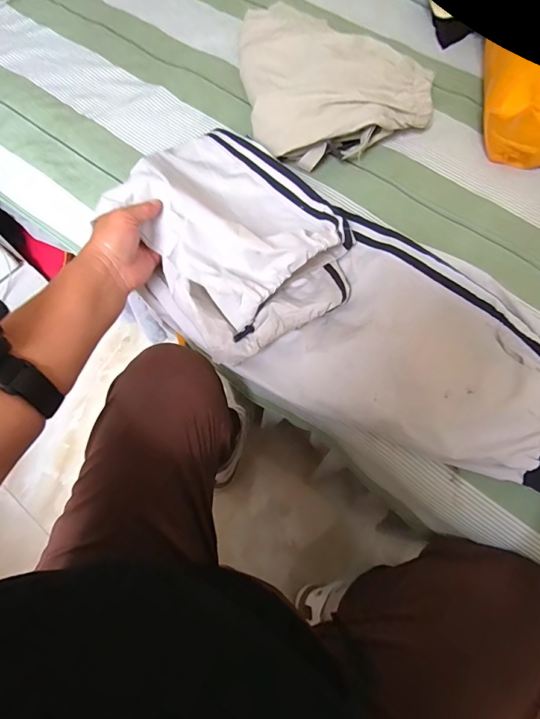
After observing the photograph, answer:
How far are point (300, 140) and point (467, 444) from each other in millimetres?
412

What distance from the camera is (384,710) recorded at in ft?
1.135

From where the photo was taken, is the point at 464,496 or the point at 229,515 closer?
the point at 464,496

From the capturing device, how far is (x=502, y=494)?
1.281 feet

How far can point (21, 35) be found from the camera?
2.088 feet

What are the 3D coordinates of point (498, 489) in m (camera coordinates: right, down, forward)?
(0.235, 0.135, 0.391)

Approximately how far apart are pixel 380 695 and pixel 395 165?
626 mm

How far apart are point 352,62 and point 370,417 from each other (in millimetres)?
459

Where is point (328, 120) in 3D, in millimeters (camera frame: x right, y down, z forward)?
(73, -299, 479)

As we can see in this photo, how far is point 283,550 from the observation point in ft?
2.489

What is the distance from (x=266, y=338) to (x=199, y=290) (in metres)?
0.089

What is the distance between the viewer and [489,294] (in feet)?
1.372

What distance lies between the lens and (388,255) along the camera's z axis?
1.473 feet

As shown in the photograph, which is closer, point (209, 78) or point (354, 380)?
point (354, 380)

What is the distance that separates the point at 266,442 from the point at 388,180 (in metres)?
0.551

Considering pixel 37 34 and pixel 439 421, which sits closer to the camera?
pixel 439 421

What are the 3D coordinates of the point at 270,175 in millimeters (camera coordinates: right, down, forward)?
(0, -234, 487)

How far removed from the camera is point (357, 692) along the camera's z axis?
1.206 ft

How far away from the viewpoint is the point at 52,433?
2.723 feet

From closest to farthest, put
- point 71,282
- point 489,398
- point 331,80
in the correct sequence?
point 71,282
point 489,398
point 331,80

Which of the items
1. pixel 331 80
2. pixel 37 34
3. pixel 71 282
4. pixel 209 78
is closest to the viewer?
pixel 71 282

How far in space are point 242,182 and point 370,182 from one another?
7.33 inches

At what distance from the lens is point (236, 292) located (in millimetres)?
398
